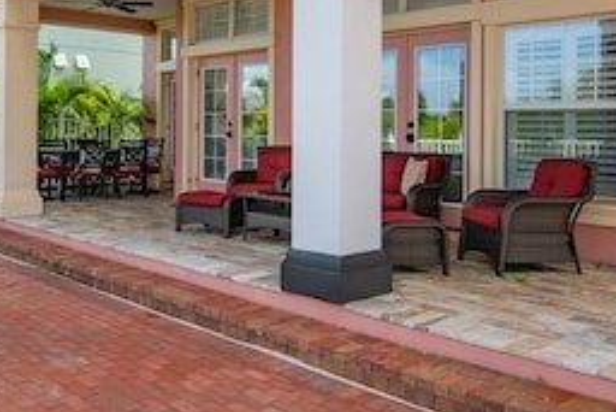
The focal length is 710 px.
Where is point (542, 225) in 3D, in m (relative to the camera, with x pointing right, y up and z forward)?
(1.70, -0.13, 5.56)

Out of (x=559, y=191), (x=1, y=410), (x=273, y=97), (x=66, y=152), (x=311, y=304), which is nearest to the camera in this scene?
(x=1, y=410)

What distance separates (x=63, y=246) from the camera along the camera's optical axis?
6568 millimetres

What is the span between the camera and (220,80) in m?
9.33

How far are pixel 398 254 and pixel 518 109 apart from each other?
201 cm

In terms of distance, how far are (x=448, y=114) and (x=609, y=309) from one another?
2831 millimetres

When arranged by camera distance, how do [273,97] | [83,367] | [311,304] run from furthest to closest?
[273,97]
[311,304]
[83,367]

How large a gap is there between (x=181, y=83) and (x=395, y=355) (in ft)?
22.2

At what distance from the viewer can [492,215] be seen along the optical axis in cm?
570

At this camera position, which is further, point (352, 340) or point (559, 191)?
point (559, 191)

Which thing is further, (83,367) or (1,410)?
(83,367)

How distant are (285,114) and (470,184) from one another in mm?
2436

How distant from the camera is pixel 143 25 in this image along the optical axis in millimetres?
11816

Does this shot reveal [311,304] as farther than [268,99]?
No

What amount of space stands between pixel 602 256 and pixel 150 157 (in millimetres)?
7328

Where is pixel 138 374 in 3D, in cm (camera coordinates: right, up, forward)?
(-90, -88, 369)

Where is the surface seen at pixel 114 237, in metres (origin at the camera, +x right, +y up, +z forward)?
(-1.93, -0.30, 6.83)

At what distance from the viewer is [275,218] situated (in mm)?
6357

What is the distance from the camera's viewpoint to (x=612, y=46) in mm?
5988

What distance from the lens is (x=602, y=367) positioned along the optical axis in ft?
11.4

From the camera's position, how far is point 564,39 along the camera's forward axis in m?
6.23

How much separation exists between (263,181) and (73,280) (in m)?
2.45

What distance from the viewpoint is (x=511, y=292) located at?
499cm
